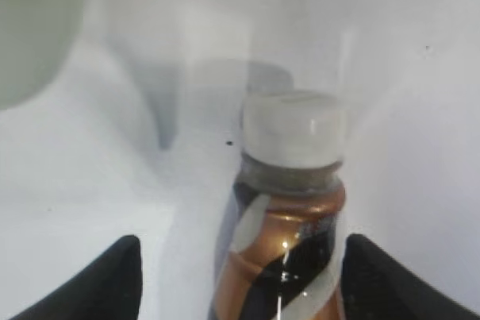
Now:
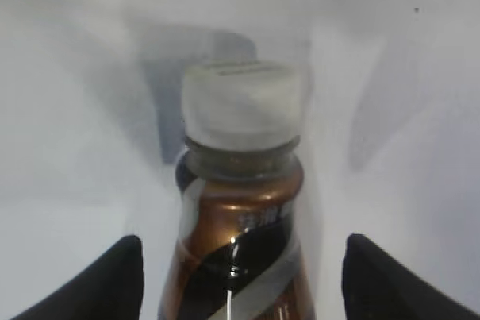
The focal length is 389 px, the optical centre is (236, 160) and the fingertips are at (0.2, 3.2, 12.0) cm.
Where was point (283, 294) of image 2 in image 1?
[327, 300]
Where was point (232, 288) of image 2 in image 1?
[282, 293]
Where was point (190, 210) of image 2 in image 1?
[251, 222]
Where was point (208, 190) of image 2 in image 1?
[270, 203]
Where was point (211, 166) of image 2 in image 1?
[271, 182]
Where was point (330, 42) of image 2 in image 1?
[356, 76]
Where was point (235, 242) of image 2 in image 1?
[286, 250]
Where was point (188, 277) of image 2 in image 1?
[249, 284]
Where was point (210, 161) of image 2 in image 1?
[271, 177]
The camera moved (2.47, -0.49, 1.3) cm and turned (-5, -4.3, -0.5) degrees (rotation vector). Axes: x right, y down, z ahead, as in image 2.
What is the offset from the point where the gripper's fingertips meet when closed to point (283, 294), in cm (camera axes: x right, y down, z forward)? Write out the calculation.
Same point in image 1: (327, 300)
Lens distortion: small
Corrected for the turn = (327, 300) rotated by (5, 4.3, 0.5) degrees = (354, 266)
Shift in x = 354 − 283 = 71 px
Pixels from centre = 354 − 236 = 118 px
Depth = (focal length × move right − pixels from centre × move ahead) ÷ shift = (389 × 2.47 − 118 × 1.3) ÷ 71 = (960.83 − 153.4) ÷ 71 = 807.43 ÷ 71 = 11.4 cm
Right of the camera = (x − centre x) × depth ÷ focal length = (283 − 236) × 11.4 ÷ 389 = 1.4 cm
Down from the camera = (y − centre y) × depth ÷ focal length = (294 − 160) × 11.4 ÷ 389 = 3.9 cm
Offset = (right, down, depth) − fingertips = (1.4, 3.9, 11.4) − (0.2, 3.2, 12.0) = (1.2, 0.7, -0.6) cm
Would closing now pinch that exact spot? yes
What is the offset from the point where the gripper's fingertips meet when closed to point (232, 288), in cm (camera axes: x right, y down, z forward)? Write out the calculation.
Same point in image 1: (282, 293)
Lens distortion: small
Corrected for the turn = (282, 293) rotated by (5, 4.3, 0.5) degrees = (309, 258)
Shift in x = 309 − 232 = 77 px
Pixels from centre = 309 − 236 = 73 px
Depth = (focal length × move right − pixels from centre × move ahead) ÷ shift = (389 × 2.47 − 73 × 1.3) ÷ 77 = (960.83 − 94.9) ÷ 77 = 865.93 ÷ 77 = 11.2 cm
Right of the camera = (x − centre x) × depth ÷ focal length = (232 − 236) × 11.2 ÷ 389 = -0.1 cm
Down from the camera = (y − centre y) × depth ÷ focal length = (288 − 160) × 11.2 ÷ 389 = 3.7 cm
Offset = (right, down, depth) − fingertips = (-0.1, 3.7, 11.2) − (0.2, 3.2, 12.0) = (-0.3, 0.5, -0.8) cm
Would closing now pinch that exact spot? yes
